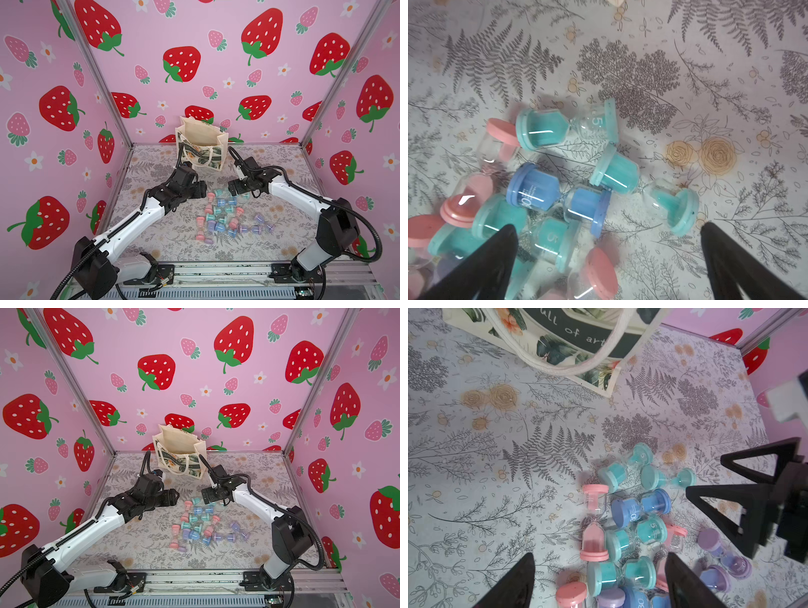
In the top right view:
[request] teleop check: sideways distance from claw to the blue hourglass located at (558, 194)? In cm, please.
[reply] Left: 5.4 centimetres.
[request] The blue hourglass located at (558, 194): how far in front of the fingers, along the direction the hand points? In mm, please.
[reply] 87 millimetres.
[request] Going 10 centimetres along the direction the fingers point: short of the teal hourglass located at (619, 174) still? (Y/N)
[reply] N.
